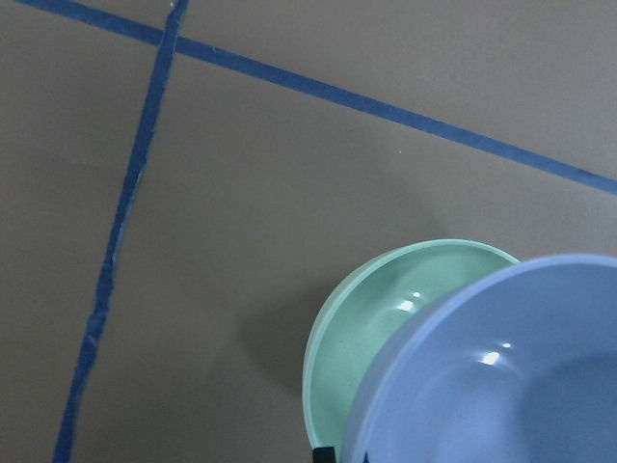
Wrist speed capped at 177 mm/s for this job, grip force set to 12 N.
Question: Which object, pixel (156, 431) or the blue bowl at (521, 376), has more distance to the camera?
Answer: pixel (156, 431)

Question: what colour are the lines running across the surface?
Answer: blue

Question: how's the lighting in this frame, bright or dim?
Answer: fairly dim

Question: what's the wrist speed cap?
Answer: 177 mm/s

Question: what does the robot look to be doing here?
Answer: probably stacking or unstacking bowls

